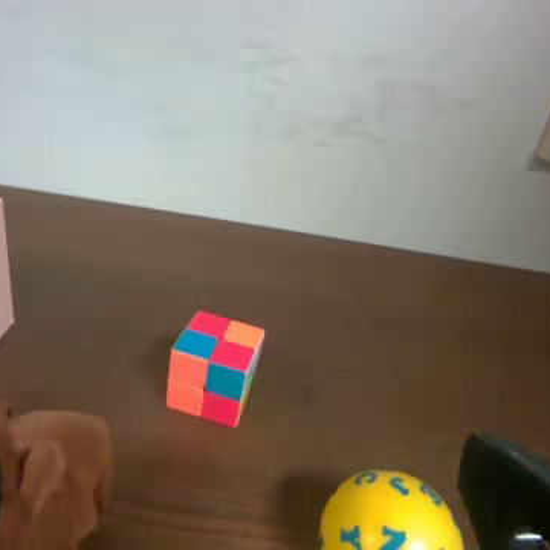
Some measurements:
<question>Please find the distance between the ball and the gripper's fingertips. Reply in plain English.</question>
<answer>Around 154 millimetres, I'd say.</answer>
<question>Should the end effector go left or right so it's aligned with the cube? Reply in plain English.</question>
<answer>Hmm, left.</answer>
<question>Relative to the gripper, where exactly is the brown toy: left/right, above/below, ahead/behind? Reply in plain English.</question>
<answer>It needs 79 millimetres left, 96 millimetres down and 89 millimetres forward.</answer>
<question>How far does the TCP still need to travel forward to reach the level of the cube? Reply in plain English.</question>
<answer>182 millimetres in the pointing direction.</answer>
